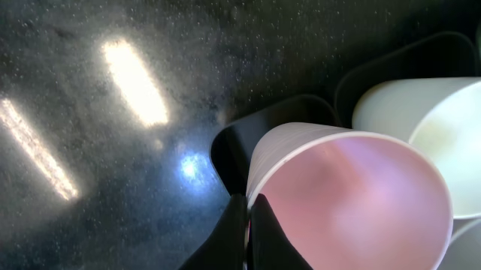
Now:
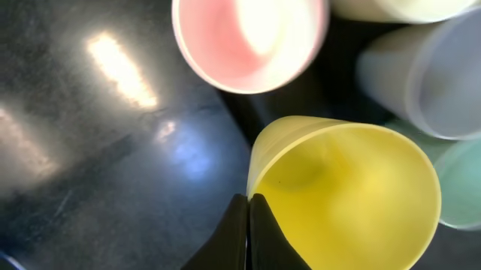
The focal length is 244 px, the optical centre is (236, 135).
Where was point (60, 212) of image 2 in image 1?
out of view
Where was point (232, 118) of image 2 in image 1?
hidden
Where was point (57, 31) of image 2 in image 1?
[93, 131]
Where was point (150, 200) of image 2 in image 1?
out of view
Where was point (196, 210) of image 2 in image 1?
out of view
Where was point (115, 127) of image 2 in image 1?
[136, 218]
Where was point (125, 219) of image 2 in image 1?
out of view
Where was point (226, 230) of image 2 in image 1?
on the gripper
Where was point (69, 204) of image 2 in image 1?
out of view
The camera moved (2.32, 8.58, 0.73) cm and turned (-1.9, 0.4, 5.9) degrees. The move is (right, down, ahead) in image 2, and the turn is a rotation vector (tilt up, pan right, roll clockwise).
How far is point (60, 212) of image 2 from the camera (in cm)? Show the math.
Match in image 1: out of view, so can't triangulate
Depth by eye ≈ 24.1 cm
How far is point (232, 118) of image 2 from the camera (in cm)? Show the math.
Match in image 1: hidden, so can't triangulate
Depth by eye ≈ 22.8 cm
